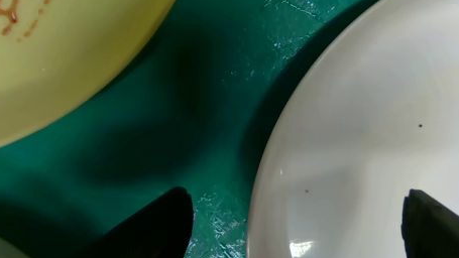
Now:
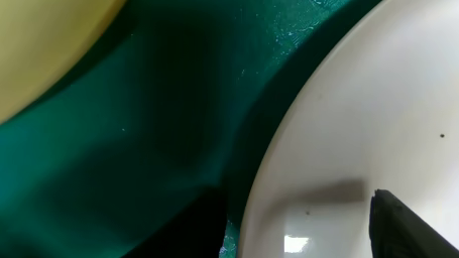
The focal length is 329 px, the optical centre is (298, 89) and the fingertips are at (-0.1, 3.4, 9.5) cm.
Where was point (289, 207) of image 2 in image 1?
[290, 187]
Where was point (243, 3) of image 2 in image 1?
[252, 17]
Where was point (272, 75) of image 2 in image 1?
[276, 75]
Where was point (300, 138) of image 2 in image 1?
[299, 126]
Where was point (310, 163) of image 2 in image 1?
[307, 148]
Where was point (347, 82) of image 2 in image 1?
[339, 79]
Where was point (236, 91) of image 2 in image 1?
[246, 89]
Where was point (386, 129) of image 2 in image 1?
[371, 119]
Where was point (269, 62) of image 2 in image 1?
[273, 65]
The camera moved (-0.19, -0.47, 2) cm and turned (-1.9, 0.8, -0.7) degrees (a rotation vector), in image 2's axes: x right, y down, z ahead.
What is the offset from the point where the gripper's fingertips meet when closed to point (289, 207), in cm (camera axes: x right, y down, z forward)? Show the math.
Same point in image 1: (290, 187)
Lens distortion: small
Without the rotation = (290, 187) rotated by (1.9, -0.8, 0.7) degrees = (284, 175)
Parallax in y = 175 - 207 = -32 px
Pixels from centre = 175 - 89 = 86 px
Depth = (focal length * move down - pixels from centre * move ahead) / parallax = (329 * (-0.47) - 86 * 2) / (-32) = (-154.63 - 172) / (-32) = -326.63 / (-32) = 10.2 cm
Right of the camera = (x - centre x) * depth / focal length = (289 - 298) * 10.2 / 329 = -0.3 cm
Down from the camera = (y - centre y) * depth / focal length = (207 - 89) * 10.2 / 329 = 3.7 cm
Offset = (right, down, depth) - fingertips = (-0.3, 3.7, 10.2) - (-0.1, 3.4, 9.5) = (-0.2, 0.3, 0.7) cm
Between the fingers? yes
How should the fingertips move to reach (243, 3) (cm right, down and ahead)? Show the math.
Same point in image 1: (252, 17)
Lens distortion: small
Without the rotation = (252, 17) rotated by (1.9, -0.8, 0.7) degrees = (248, 5)
Parallax in x = 248 - 243 = 5 px, too small to triangulate
Estimated depth ≈ 8.9 cm
Right of the camera = (x - centre x) * depth / focal length = (243 - 298) * 8.9 / 329 = -1.5 cm
Down from the camera = (y - centre y) * depth / focal length = (3 - 89) * 8.9 / 329 = -2.3 cm
Offset = (right, down, depth) - fingertips = (-1.5, -2.3, 8.9) - (-0.1, 3.4, 9.5) = (-1.4, -5.7, -0.6) cm
Between the fingers? no
